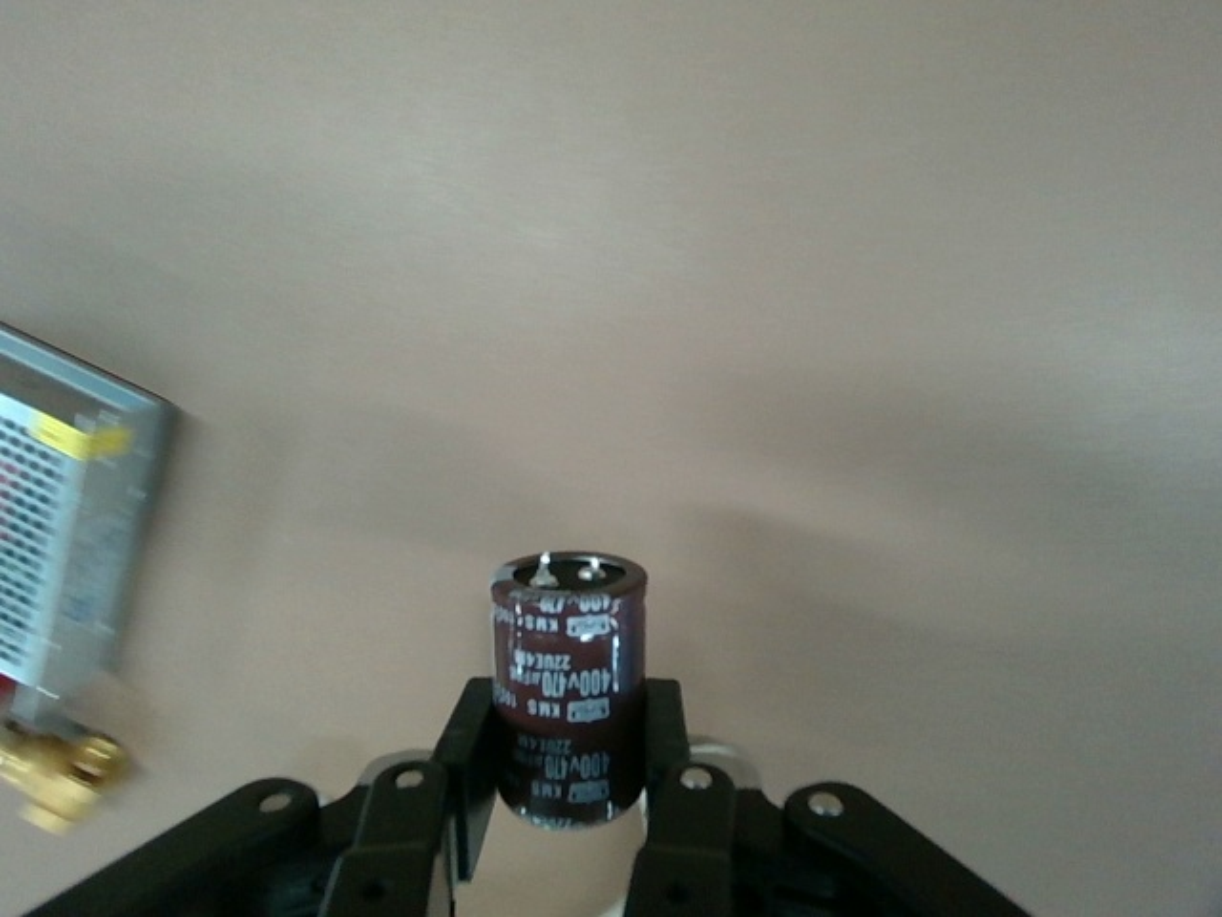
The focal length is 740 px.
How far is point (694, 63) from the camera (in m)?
0.232
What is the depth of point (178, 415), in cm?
28.7
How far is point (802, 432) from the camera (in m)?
0.249
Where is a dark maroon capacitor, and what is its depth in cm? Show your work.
Position in the image: (569, 660)
Endpoints: (568, 551), (568, 826)
Size in pixels = 826 - 551 = 275 px
Physical size ~ 5.5 cm
Depth = focal length * physical size / size in pixels = 740 * 5.5 / 275 = 14.8 cm
